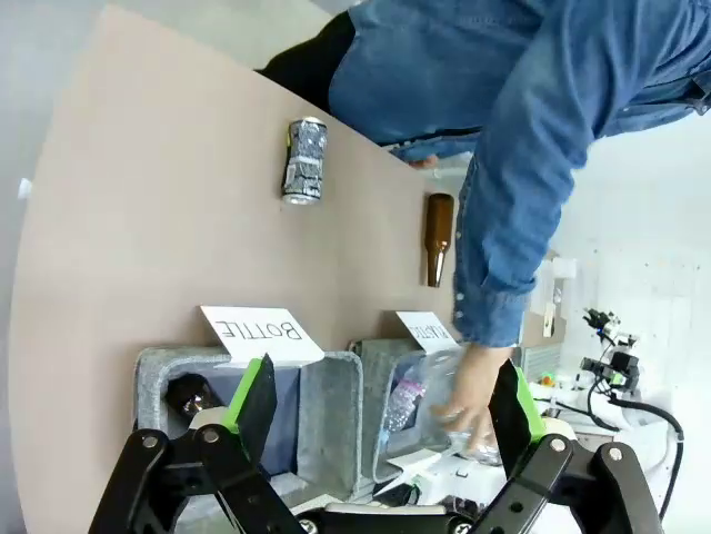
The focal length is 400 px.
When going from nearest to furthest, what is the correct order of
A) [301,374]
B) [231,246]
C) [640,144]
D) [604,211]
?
[231,246] < [301,374] < [640,144] < [604,211]

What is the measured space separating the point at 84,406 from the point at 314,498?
32.9cm

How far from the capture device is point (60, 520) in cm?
30.4

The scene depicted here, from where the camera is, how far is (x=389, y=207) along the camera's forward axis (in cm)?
72.5

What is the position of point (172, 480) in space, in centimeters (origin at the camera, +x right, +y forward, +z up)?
(-5.0, 9.2, -5.6)

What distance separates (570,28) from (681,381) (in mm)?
3390

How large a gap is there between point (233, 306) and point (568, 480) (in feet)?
1.466

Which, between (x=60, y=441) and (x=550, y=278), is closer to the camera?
(x=60, y=441)

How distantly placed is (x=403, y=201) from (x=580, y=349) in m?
2.853

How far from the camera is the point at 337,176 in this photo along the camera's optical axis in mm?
623

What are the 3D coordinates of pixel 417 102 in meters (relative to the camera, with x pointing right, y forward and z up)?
(0.099, 0.607, 0.274)

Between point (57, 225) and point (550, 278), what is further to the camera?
point (550, 278)

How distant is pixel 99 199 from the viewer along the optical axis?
357mm

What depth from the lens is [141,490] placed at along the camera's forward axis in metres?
0.078

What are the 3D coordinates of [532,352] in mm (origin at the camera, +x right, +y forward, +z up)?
(967, 2031, -430)

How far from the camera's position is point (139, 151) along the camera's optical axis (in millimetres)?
387

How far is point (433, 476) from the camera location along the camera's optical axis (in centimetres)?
101.2

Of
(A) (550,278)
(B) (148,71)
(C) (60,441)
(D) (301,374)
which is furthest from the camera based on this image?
(A) (550,278)

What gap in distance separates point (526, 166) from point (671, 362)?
10.893 ft

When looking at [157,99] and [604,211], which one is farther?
[604,211]

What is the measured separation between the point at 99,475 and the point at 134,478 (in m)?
0.401

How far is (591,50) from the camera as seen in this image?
1.156ft

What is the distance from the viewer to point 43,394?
12.26 inches
